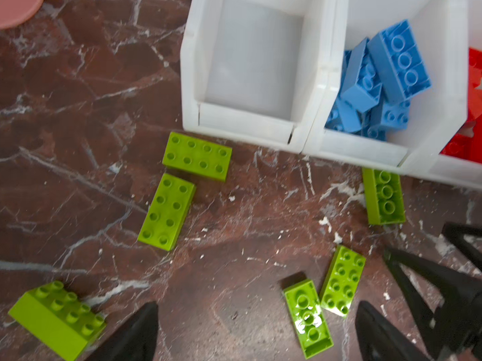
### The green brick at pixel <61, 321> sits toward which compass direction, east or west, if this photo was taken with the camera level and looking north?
West.

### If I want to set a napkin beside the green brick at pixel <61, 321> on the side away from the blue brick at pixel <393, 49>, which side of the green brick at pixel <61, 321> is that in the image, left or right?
Left.

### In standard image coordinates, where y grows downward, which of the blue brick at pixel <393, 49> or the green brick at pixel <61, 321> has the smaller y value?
The blue brick.

